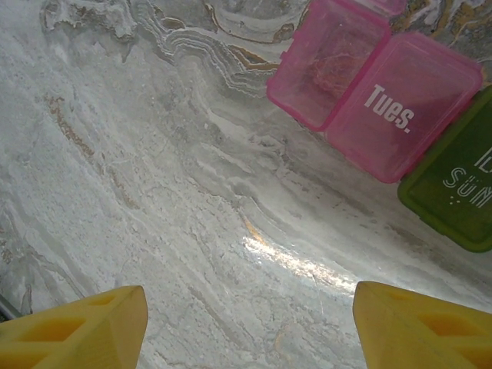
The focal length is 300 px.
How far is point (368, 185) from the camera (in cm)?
11.7
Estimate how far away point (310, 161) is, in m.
0.128
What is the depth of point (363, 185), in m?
0.118
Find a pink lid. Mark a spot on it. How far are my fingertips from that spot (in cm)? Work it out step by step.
Where the fingertips would meet: at (250, 298), depth ≈ 9.3 cm
Pink lid: at (419, 84), depth ≈ 8.5 cm
Forward = object depth - fingertip depth = 8.5 - 9.3 = -0.8 cm
Right of the fingertips ≈ 4.8 cm
Down from the fingertips ≈ -6.4 cm
Distance = √(forward² + right² + down²) = √((-0.8)² + 4.8² + (-6.4)²) = 8.0 cm
